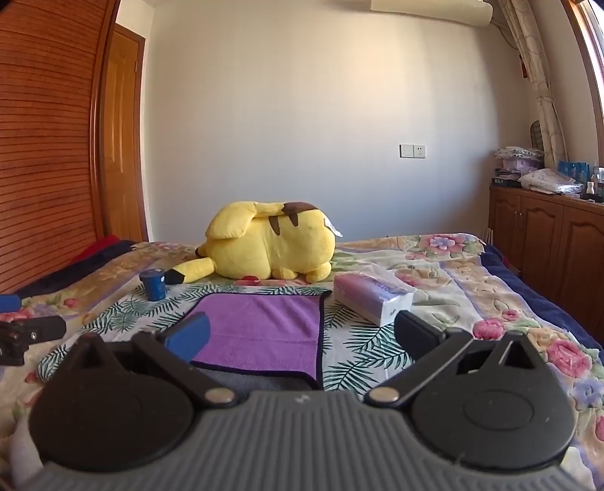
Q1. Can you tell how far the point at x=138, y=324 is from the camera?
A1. 47.2 centimeters

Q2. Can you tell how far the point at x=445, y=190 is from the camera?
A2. 158.2 centimeters

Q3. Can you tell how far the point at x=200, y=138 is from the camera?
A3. 166.6 centimeters

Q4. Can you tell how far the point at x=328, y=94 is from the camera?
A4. 152.1 centimeters

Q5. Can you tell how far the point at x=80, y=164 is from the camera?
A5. 74.4 centimeters

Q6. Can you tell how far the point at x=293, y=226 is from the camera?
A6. 75.0 centimeters

